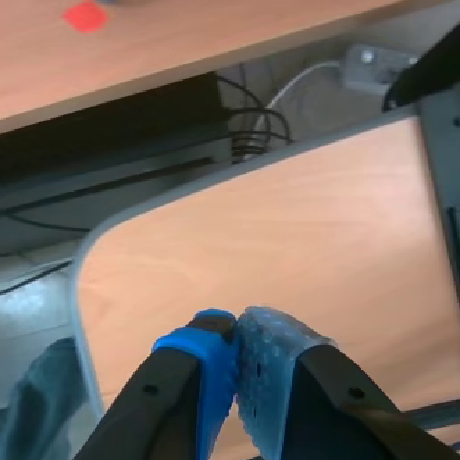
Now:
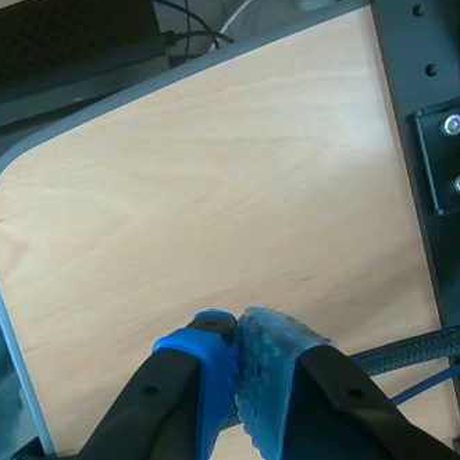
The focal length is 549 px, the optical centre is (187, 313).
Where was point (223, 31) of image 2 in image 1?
[272, 105]
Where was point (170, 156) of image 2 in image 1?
[240, 233]
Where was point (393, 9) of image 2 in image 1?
[438, 120]
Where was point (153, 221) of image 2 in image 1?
[223, 288]
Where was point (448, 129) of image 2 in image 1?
out of view
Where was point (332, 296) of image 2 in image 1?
[378, 361]
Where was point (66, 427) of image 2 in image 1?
out of view
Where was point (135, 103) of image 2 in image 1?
[213, 188]
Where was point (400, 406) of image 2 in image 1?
out of view
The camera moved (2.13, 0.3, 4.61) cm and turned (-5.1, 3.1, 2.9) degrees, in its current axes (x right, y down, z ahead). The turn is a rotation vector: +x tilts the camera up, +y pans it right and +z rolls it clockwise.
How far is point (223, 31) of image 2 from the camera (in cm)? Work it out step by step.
Match in image 1: (272, 105)
Lens distortion: small
Without the rotation = (272, 105) rotated by (5.1, -3.1, -2.9) degrees = (232, 45)
Shift in y = 45 - 31 = 14 px
Pixels from centre = 45 - 313 = -268 px
Depth = (focal length × move down - pixels from centre × move ahead) / shift = (549 × 0.3 - (-268) × 4.61) / 14 = (164.7 - (-1235.48)) / 14 = 1400.18 / 14 = 100.0 cm
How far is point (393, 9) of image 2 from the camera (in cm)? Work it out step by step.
Match in image 1: (438, 120)
Lens distortion: too large to triangulate
Estimated depth ≈ 27.4 cm
